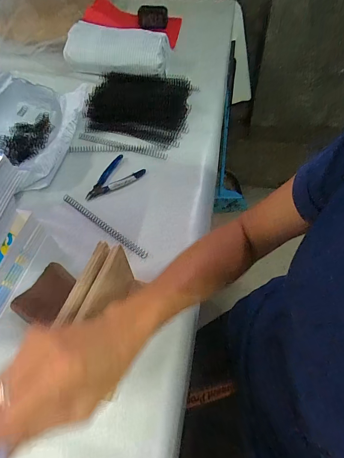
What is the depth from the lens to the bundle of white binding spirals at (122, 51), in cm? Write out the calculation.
Edges: (65, 43), (168, 58)
Real size across the line of sight ~ 26.6 cm
Size in pixels = sqrt((168 - 65)**2 + (58 - 43)**2) = 104 px
Focal length ~ 300 px
Depth = focal length * real size / size in pixels = 300 * 26.6 / 104 = 76.7 cm
